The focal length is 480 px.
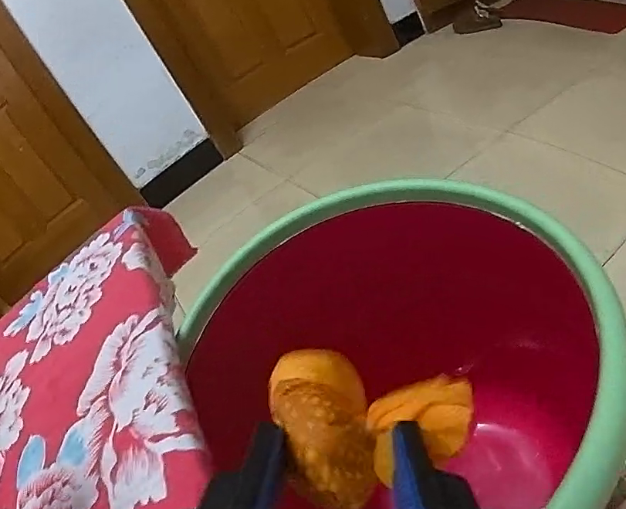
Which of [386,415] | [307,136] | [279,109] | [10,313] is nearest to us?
[386,415]

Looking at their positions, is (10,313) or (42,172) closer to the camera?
(10,313)

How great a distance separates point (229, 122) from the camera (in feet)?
6.71

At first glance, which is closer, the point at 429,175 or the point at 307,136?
the point at 429,175

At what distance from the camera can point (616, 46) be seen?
1383 mm

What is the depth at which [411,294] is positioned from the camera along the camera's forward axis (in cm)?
30.8

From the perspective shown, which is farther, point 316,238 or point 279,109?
point 279,109

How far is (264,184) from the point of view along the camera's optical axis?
5.233ft

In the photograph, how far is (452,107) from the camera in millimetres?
1455

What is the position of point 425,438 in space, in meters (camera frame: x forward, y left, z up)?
(0.120, -0.031, -0.050)

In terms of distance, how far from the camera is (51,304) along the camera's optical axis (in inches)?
14.19

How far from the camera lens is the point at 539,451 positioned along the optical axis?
1.064 feet

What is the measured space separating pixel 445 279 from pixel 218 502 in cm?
23.3

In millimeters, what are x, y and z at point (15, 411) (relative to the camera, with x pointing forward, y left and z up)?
(271, 211, -102)

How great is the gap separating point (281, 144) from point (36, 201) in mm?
1086

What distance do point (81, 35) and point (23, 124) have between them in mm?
466

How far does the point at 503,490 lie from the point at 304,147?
148.3cm

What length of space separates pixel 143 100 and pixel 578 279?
177.6 cm

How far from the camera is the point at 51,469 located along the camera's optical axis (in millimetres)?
212

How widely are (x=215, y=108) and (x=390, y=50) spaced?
873mm

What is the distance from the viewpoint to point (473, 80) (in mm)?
1548

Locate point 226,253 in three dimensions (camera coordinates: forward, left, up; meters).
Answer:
(1.388, 0.255, 0.005)

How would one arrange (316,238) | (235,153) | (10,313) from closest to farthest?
(316,238), (10,313), (235,153)
